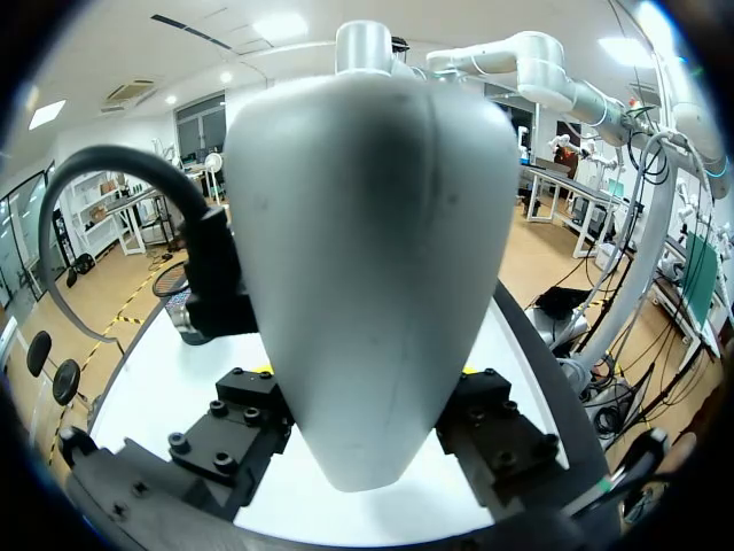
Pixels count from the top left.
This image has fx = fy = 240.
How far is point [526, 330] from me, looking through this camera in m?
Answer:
About 0.30 m
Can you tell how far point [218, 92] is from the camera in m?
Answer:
About 3.61 m
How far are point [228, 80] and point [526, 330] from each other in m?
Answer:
About 5.65 m
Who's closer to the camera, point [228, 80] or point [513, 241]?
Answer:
Point [513, 241]
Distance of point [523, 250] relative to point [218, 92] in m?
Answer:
About 6.36 m
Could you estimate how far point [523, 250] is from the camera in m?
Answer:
About 2.12 m
